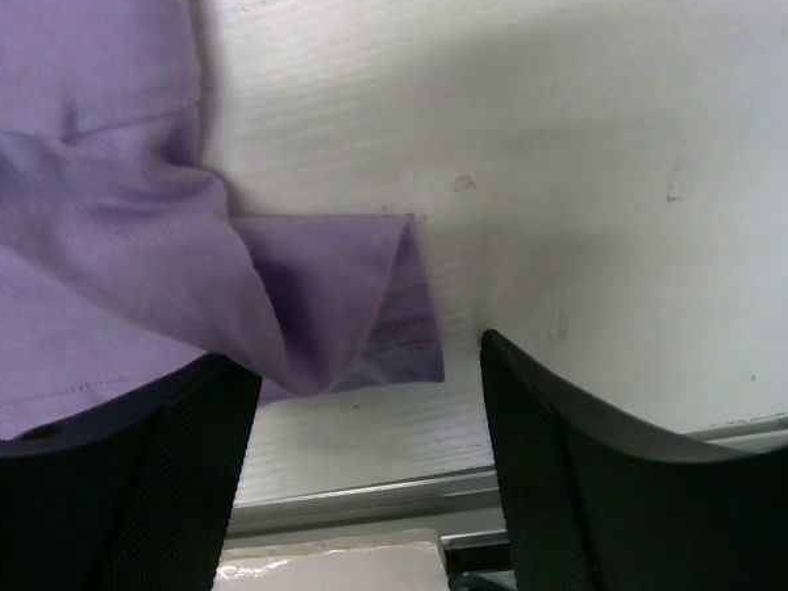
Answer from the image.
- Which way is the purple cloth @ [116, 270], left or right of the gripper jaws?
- Left
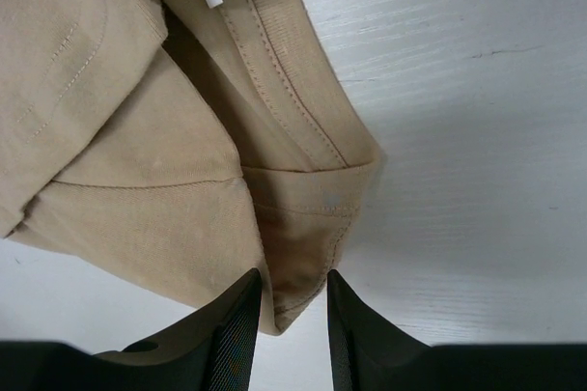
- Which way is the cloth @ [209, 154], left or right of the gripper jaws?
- Left
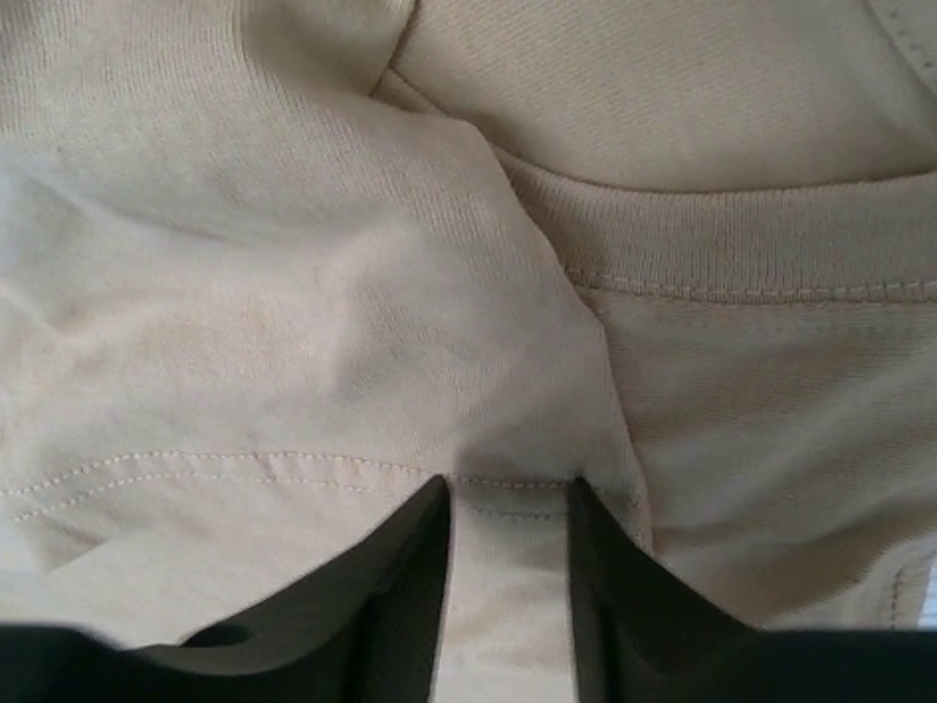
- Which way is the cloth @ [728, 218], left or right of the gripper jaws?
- Right
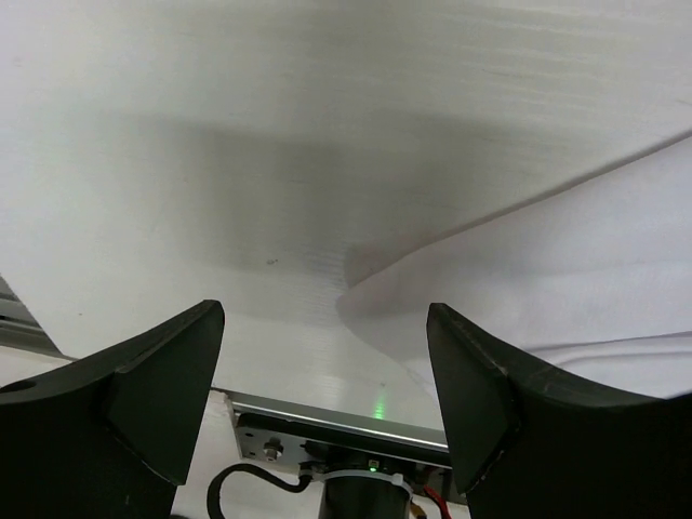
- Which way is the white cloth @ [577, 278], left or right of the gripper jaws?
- Right
